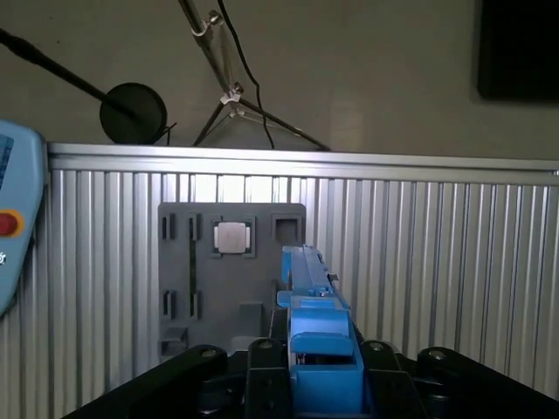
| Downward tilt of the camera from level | 87° |
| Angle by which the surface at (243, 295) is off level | 2° |
